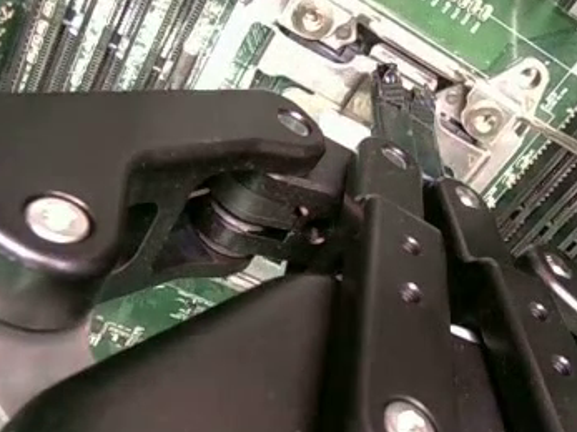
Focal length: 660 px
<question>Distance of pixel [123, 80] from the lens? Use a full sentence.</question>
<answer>Measured from the camera, pixel [123, 80] is 15.5 cm away.</answer>
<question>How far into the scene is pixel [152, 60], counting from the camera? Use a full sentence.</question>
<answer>The image puts pixel [152, 60] at a depth of 15.2 cm.</answer>
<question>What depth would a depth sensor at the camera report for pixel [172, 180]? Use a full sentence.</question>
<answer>From where the picture was taken, pixel [172, 180] is about 10.0 cm away.</answer>
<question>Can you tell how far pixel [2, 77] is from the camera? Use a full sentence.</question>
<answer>The scene depth at pixel [2, 77] is 15.3 cm.</answer>
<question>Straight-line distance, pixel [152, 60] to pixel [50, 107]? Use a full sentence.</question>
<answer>The Euclidean distance from pixel [152, 60] to pixel [50, 107] measures 6.5 cm.</answer>
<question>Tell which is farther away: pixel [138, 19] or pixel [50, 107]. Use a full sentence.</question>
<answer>In terms of distance to the camera, between pixel [138, 19] and pixel [50, 107] the larger belongs to pixel [138, 19].</answer>
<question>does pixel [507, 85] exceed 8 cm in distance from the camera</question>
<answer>yep</answer>
